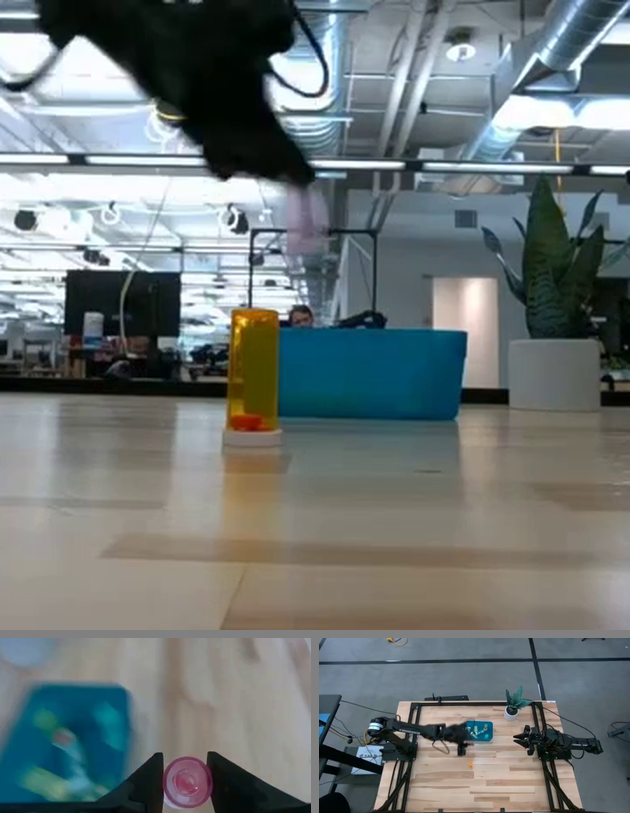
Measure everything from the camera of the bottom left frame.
Query: lateral delta fingertips to the basket at pixel column 4, row 770
[A] 179 millimetres to the right [B] 179 millimetres to the left
Result: B
Query: in gripper frame, up/down to the basket at pixel column 4, row 770?
[A] 61 millimetres down [B] 61 millimetres up
Result: A
Query: How far across, left or right, is the pink pill bottle at pixel column 187, row 782 from the jaws, in mm?
Result: 2 millimetres to the left
Query: Tell me how much farther the gripper must advance to line up with the basket at pixel column 4, row 770.
[A] 32 millimetres [B] 53 millimetres [C] 89 millimetres [D] 19 millimetres
Result: C
